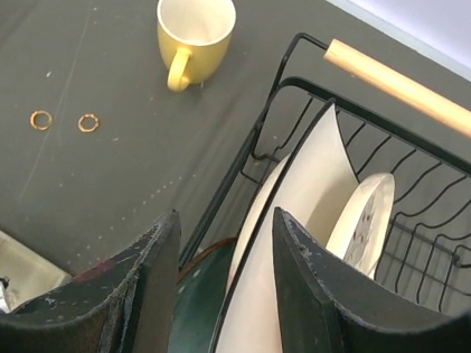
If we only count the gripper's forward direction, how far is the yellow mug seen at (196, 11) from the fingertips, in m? 0.367
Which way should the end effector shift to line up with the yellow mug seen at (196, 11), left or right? left
